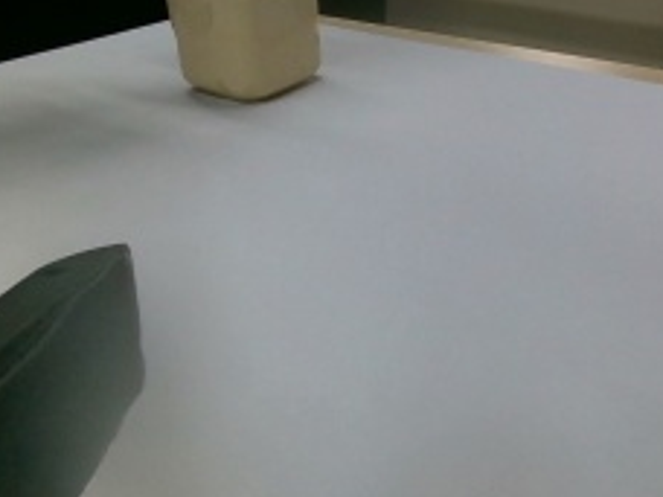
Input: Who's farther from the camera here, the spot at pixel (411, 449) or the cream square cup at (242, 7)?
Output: the cream square cup at (242, 7)
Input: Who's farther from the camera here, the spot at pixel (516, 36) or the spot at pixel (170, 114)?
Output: the spot at pixel (516, 36)
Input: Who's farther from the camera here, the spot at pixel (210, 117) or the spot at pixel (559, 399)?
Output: the spot at pixel (210, 117)
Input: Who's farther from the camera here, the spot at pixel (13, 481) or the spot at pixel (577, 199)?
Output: the spot at pixel (577, 199)
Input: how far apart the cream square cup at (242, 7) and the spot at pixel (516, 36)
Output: 133.7 cm
